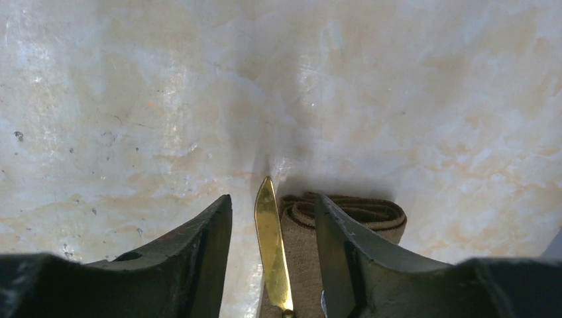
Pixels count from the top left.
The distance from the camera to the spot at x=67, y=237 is 18.4 cm.
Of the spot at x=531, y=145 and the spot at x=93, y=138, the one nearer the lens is the spot at x=93, y=138.
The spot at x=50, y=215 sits 17.6 cm from the camera.
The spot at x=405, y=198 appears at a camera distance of 19.8 cm.
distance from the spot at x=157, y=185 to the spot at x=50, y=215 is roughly 7.1 cm
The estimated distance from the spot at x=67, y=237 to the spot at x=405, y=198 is 22.6 cm.
